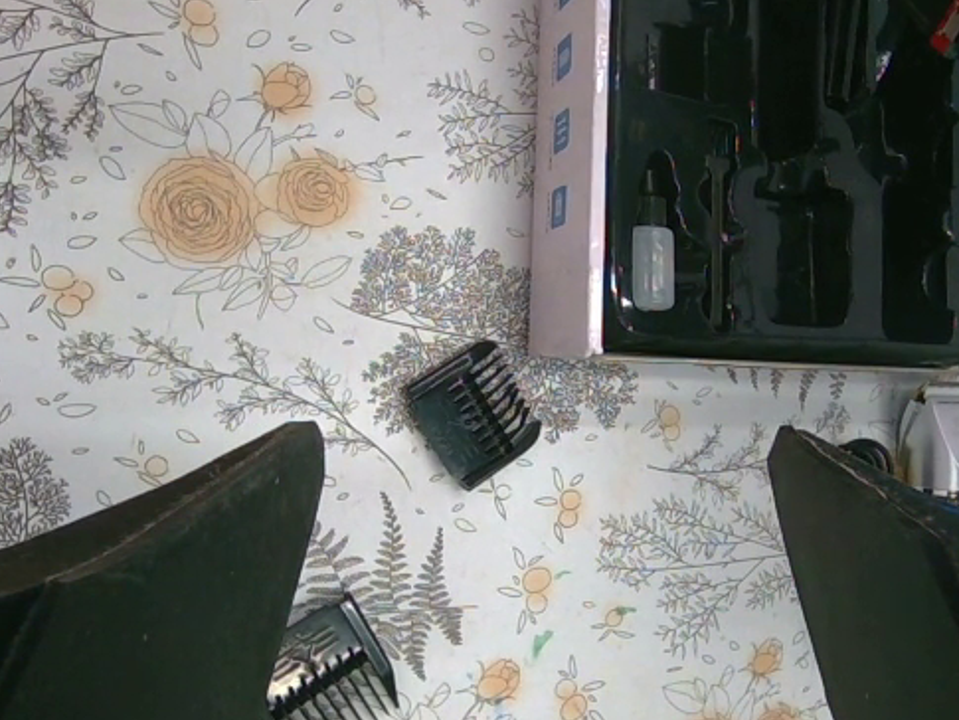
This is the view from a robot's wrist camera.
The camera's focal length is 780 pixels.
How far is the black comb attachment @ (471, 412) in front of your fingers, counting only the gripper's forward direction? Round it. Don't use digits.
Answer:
Ten centimetres.
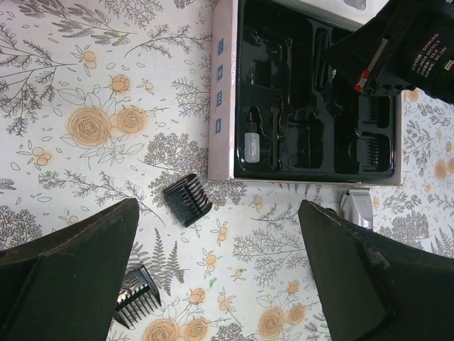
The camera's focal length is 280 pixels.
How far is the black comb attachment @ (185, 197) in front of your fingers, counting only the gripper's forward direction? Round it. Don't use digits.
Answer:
Ten centimetres.
